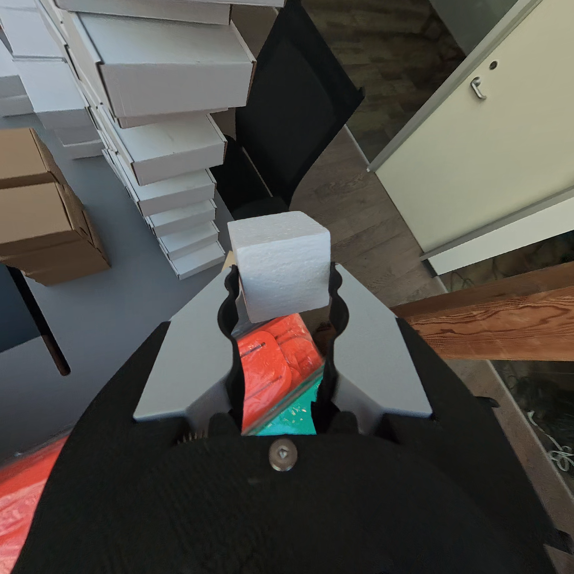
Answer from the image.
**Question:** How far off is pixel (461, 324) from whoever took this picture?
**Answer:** About 72.5 centimetres.

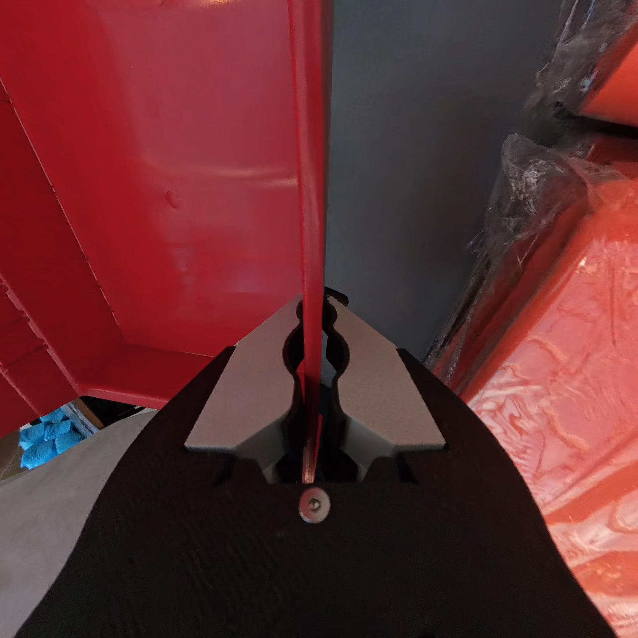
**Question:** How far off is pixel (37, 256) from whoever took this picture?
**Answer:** About 17.7 centimetres.

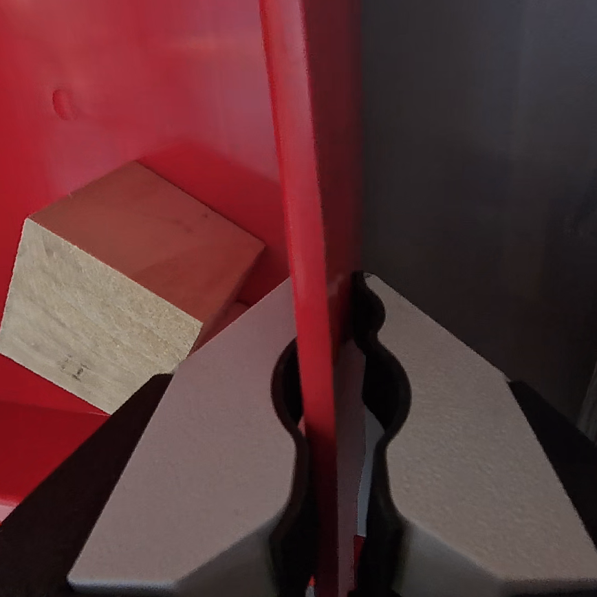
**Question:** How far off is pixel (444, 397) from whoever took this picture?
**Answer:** About 8.9 centimetres.

